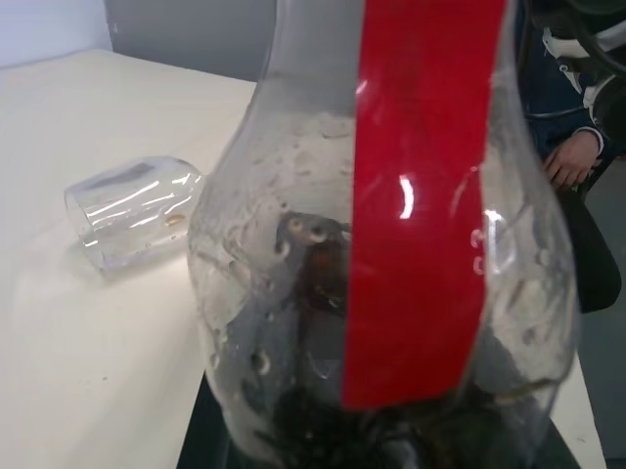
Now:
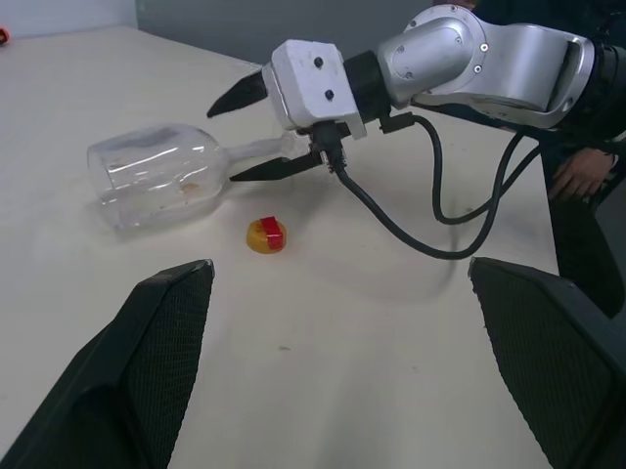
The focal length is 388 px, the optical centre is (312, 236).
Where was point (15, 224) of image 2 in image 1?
out of view
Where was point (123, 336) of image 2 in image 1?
on the gripper
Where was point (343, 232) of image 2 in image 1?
hidden
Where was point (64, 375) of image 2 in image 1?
on the gripper
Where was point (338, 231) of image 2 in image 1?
hidden
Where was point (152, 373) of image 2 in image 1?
on the gripper
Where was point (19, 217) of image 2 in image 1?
out of view
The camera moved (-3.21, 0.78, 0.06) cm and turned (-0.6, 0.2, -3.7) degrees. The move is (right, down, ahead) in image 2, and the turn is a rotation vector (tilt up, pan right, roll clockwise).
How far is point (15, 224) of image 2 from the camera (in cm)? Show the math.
In image 1: out of view, so can't triangulate
Depth by eye: about 27.0 cm
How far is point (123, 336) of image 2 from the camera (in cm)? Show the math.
In image 1: it moves with the camera, so can't triangulate
Depth by eye: about 6.4 cm
